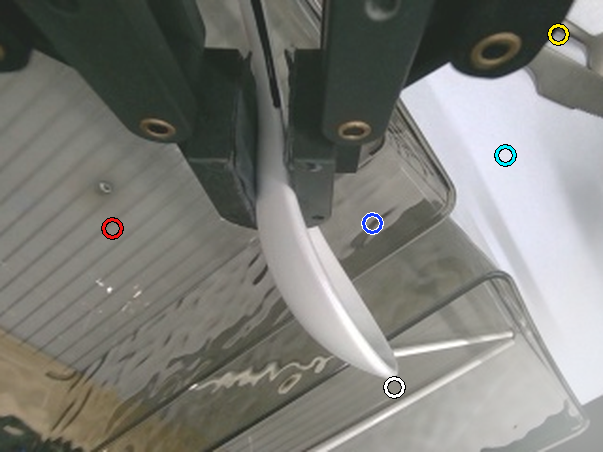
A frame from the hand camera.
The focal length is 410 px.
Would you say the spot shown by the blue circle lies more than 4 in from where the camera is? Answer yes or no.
Yes.
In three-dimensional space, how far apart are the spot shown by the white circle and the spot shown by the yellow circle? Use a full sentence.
The straight-line distance between the spot shown by the white circle and the spot shown by the yellow circle is 10.0 in.
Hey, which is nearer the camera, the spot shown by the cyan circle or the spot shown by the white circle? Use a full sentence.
Of the two, the spot shown by the cyan circle and the spot shown by the white circle, the one nearest the camera is the spot shown by the cyan circle.
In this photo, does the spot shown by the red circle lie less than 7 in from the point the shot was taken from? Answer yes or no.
No.
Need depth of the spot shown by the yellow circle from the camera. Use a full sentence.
Relative to the camera, the spot shown by the yellow circle sits at a depth of 7.8 in.
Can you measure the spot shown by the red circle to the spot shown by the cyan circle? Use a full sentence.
The spot shown by the red circle and the spot shown by the cyan circle sit about 8.7 in from each other.
